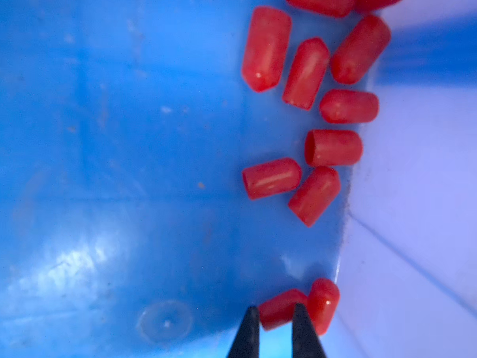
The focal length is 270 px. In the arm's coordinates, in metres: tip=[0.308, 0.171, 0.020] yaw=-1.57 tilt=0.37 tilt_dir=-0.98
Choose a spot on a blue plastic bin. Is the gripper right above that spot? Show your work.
Blue plastic bin: pixel (97, 251)
Spot straight below the gripper: (278, 313)
Gap right in the image ≈ -0.054 m
Gap up in the image ≈ 0.031 m
Image right, in the arm's axes = (cos(yaw), sin(yaw)) = (cos(-1.57), sin(-1.57)) = (0.001, -1.000)
Image up, in the arm's axes = (-sin(yaw), cos(yaw)) = (1.000, 0.001)
Move = gap right × image right + gap up × image up = -0.054 × (0.001, -1.000) + 0.031 × (1.000, 0.001) = (0.031, 0.054) m
Target = tip + move = (0.308, 0.171) + (0.031, 0.054) = (0.339, 0.225) m
Length of the move = √(0.031² + 0.054²) = 0.062 m
Lined up (within 0.02 m)? 0.062 ≥ 0.02, so no
